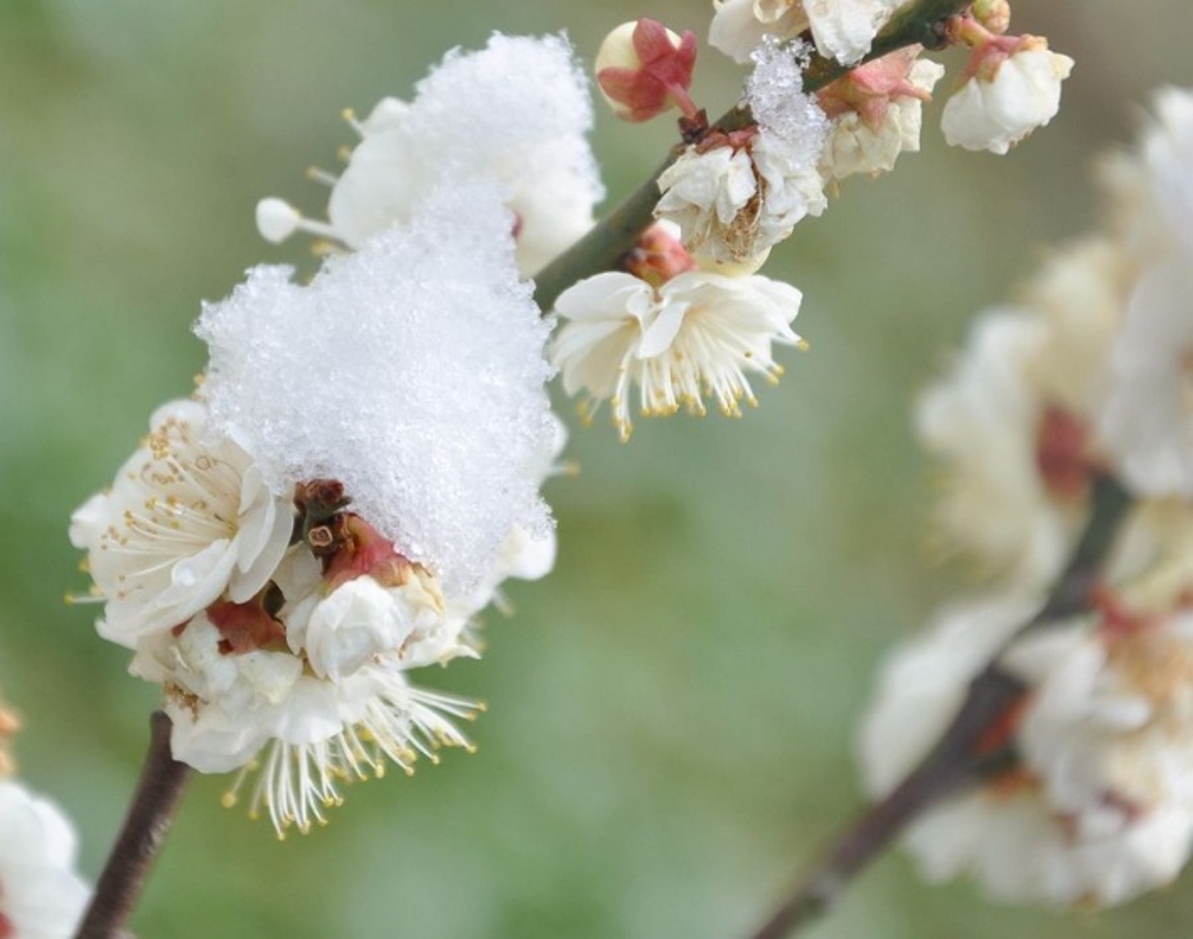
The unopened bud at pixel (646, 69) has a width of 0.9 cm.
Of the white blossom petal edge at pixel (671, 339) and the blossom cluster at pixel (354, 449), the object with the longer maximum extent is the blossom cluster.
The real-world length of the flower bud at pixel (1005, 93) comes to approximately 1.2 cm.
